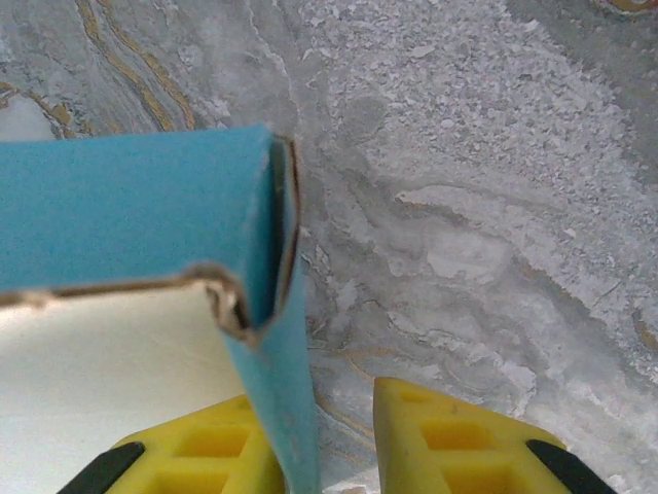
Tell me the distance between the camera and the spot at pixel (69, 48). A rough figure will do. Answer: 4 inches
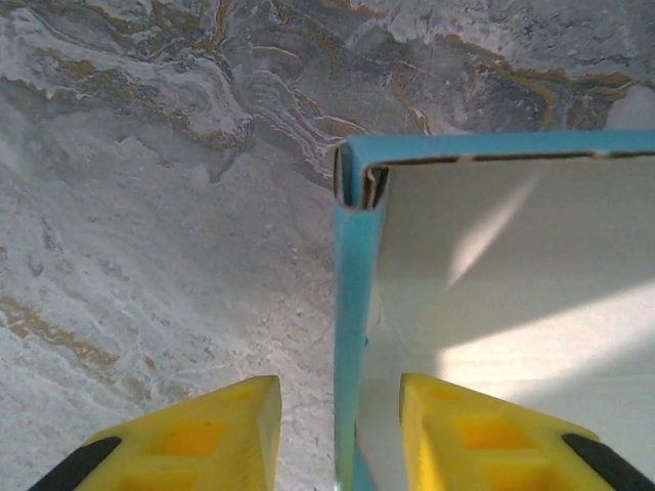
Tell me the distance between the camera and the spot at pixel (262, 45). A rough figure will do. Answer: 5 inches
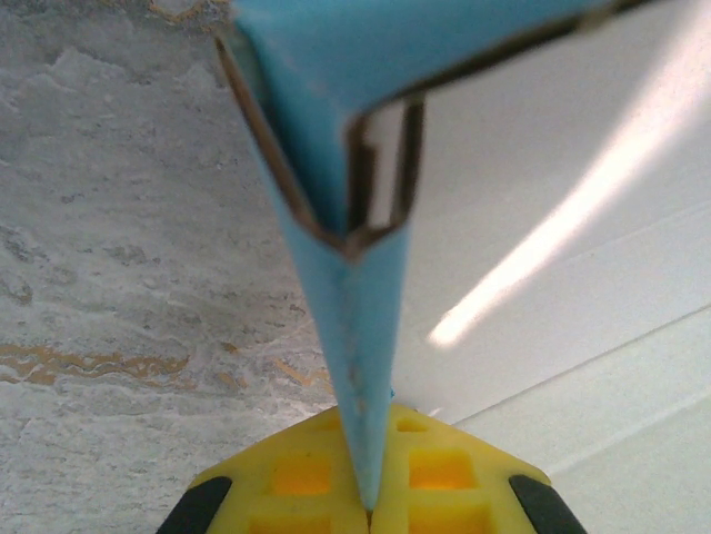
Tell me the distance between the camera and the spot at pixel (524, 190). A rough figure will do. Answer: 5 inches
